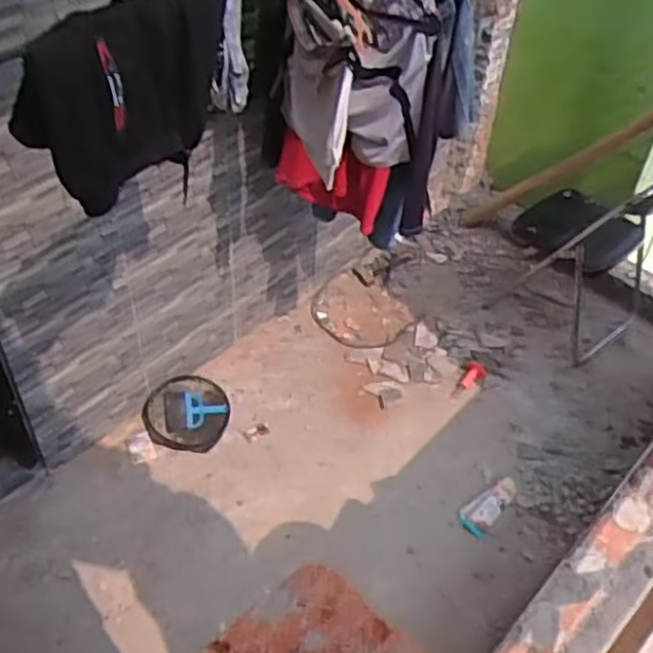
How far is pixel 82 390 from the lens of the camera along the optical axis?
225.6 centimetres

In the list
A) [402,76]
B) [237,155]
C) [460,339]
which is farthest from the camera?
[460,339]

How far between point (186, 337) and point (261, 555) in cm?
73.8

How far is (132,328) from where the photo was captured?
230.1 cm

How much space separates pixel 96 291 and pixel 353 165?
0.780 m

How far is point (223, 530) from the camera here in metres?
2.318

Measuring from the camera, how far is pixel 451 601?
220.2 centimetres

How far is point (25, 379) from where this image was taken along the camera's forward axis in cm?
207.4

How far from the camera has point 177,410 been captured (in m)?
2.491

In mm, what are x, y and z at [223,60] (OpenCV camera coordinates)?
(-165, -425, 1221)

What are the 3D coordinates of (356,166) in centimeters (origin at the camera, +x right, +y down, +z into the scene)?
(7.8, -42.0, 200.7)

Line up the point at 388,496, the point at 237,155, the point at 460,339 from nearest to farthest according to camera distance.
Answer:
1. the point at 237,155
2. the point at 388,496
3. the point at 460,339

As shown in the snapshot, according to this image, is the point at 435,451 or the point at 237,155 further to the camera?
the point at 435,451

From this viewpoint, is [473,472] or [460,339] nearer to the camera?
[473,472]

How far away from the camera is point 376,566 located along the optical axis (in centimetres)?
225.9

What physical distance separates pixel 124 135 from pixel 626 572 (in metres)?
2.016

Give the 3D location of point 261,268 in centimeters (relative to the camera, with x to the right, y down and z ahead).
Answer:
(-22.4, -20.1, 265.0)

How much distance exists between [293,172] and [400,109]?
37.3cm

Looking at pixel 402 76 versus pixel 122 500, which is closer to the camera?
pixel 402 76

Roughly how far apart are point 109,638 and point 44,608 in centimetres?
20.8

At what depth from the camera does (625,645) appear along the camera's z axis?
1305 mm

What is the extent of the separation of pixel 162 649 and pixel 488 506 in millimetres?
1051

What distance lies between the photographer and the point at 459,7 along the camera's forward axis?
1673mm
